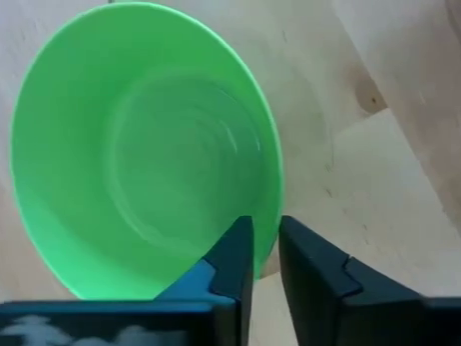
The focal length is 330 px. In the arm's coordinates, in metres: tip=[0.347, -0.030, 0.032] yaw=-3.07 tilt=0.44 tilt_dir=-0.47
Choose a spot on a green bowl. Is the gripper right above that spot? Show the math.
Green bowl: pixel (147, 154)
Going straight down, the gripper lands at: (300, 209)
Error right in the picture ≈ -0.068 m
Error up in the picture ≈ 0.024 m
Picture right, in the arm's axes = (cos(yaw), sin(yaw)) = (cos(-3.07), sin(-3.07)) = (-0.997, -0.072)
Picture up, in the arm's axes = (-sin(yaw), cos(yaw)) = (0.072, -0.997)
Move = error right × picture right + error up × picture up = -0.068 × (-0.997, -0.072) + 0.024 × (0.072, -0.997) = (0.070, -0.019) m
New position = tip + move = (0.347, -0.030) + (0.070, -0.019) = (0.417, -0.049) m
Distance to move = √(0.070² + (-0.019)²) = 0.073 m
Lined up (within 0.02 m)? 0.073 ≥ 0.02, so no
